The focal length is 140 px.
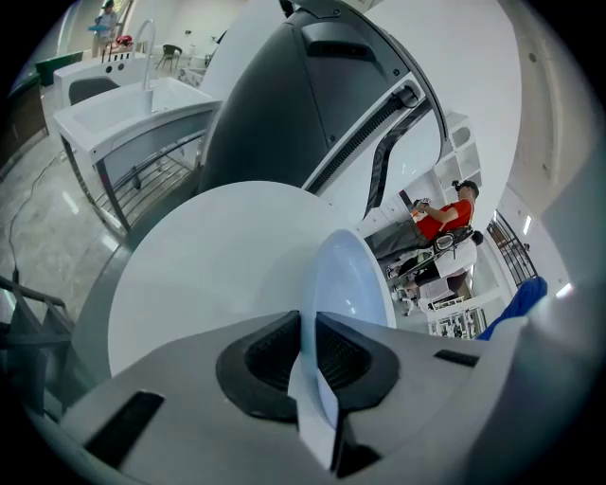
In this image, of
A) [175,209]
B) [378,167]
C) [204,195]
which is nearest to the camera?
[175,209]

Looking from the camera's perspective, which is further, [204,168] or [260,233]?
[204,168]

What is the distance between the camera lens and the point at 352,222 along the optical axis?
0.584 metres

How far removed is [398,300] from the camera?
211.3 cm

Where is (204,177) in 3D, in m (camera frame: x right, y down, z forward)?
(-0.367, -0.240, 0.443)

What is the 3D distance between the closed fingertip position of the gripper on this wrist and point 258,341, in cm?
5.4

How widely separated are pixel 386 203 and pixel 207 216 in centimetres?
150.1

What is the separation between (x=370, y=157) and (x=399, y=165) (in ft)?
0.363

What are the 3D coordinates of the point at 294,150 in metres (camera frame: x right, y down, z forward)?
(-0.024, -0.247, 0.344)

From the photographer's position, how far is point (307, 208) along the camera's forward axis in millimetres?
260

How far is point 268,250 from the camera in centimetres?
18.0

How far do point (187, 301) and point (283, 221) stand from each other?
0.158 meters

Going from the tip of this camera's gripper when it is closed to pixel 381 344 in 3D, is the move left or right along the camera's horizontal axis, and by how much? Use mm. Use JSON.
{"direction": "right", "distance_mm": 32}

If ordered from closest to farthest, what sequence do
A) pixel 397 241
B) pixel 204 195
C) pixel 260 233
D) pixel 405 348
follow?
pixel 405 348
pixel 204 195
pixel 260 233
pixel 397 241

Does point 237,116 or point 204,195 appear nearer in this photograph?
point 204,195

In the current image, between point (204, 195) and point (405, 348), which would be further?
point (204, 195)

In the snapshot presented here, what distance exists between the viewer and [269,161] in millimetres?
370

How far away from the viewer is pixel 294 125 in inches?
11.61

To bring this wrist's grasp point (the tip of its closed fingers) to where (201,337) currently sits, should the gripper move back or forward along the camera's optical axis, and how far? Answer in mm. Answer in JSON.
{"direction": "back", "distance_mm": 50}

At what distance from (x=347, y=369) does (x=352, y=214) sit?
52.7cm

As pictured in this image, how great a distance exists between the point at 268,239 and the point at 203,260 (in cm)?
8.4

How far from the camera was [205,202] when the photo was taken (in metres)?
0.140

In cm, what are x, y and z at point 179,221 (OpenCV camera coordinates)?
(-12.2, -2.1, 11.5)

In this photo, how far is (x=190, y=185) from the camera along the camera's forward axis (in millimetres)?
761

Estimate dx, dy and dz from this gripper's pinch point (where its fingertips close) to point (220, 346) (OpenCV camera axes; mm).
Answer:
(-50, -1, -53)

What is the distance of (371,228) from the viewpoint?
1546 millimetres

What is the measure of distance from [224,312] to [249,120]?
0.423 metres
